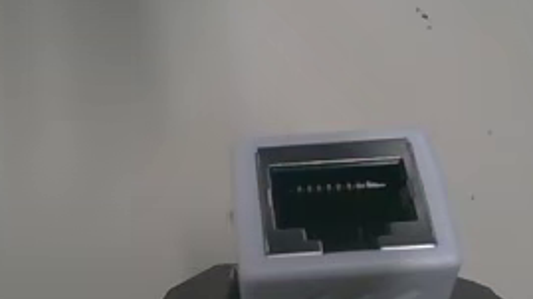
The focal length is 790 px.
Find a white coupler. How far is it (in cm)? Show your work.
Position in the image: (341, 278)
Opposite edges: (241, 288), (456, 277)
Size in the image = √((456 - 241)² + (288 - 277)²) = 215 px
Real size ≈ 2.0 cm
Depth = focal length × real size / size in the image = 790 × 2.0 / 215 = 7.3 cm
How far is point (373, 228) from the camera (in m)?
0.08
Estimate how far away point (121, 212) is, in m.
0.11
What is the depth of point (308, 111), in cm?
12.3
